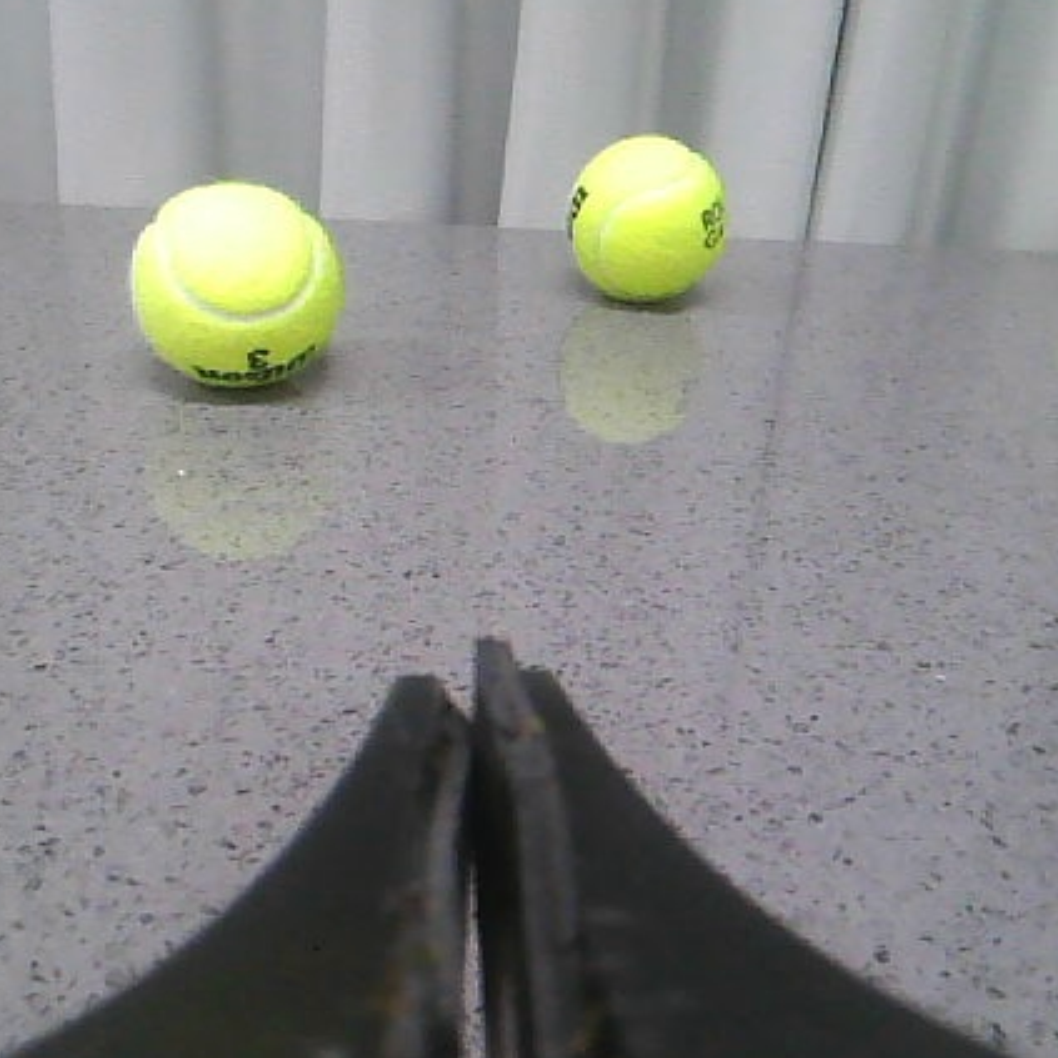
Q: Edge to edge, how wide is the ball? [cm]
A: Looks like 6.7 centimeters.
Q: what depth is the ball at
[cm]
A: Looks like 37.5 centimeters.
